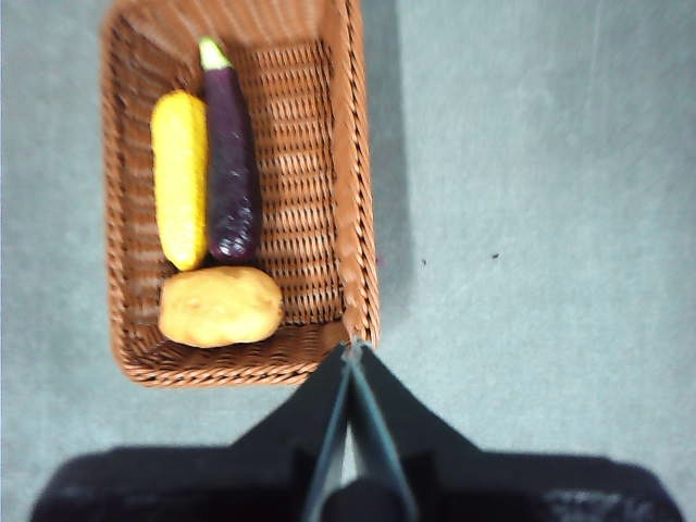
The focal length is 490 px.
**Reading the image from its top edge downward, does the potato come after the eggplant?
[a] yes
[b] no**
[a] yes

**In a selfie-style mirrored version of this photo, is the corn cob on the right side?
[a] yes
[b] no**
[a] yes

**To slip past the potato without contact, should the gripper travel along the left or right part of the frame?
[a] left
[b] right**
[b] right

**If the picture were flipped upside down, would the corn cob be below the potato?
[a] no
[b] yes**
[b] yes

